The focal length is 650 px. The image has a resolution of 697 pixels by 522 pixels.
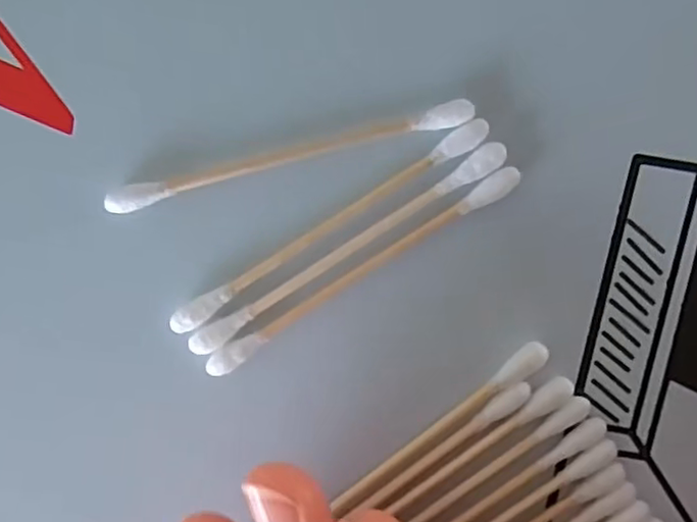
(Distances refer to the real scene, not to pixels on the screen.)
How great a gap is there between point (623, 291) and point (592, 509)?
4.6cm

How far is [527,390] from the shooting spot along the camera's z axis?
0.433 ft

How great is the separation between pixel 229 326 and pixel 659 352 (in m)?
0.087

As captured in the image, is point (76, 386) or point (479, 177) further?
point (76, 386)

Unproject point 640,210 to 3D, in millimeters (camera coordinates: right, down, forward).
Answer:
(58, -10, 130)

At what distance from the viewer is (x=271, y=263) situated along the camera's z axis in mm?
128

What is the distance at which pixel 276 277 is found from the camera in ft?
0.420

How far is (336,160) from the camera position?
12.8cm

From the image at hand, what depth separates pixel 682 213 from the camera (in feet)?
0.429

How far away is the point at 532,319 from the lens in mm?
134

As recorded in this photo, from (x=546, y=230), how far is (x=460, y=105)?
31 mm

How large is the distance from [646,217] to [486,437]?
0.055m

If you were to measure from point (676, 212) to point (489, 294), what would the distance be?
0.040m

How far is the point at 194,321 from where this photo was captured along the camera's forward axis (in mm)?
127

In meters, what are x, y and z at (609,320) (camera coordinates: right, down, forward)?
(0.053, 0.012, 0.133)

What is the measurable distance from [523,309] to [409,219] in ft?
0.101

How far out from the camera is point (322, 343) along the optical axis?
0.133 m

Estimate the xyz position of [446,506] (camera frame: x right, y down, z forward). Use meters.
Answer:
(0.020, 0.050, 0.134)

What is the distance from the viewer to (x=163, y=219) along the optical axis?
0.127m
